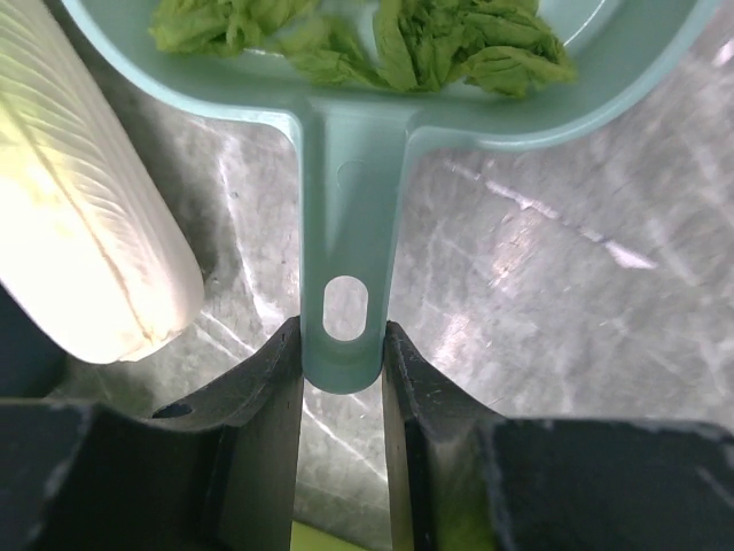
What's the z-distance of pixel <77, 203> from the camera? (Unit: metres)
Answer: approx. 0.178 metres
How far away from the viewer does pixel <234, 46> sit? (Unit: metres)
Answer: approx. 0.111 metres
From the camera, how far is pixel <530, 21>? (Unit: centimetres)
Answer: approx. 10.8 centimetres
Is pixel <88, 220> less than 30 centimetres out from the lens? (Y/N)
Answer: Y
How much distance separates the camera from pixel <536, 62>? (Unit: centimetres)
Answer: approx. 10.8 centimetres
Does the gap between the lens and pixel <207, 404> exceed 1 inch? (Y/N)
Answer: Y
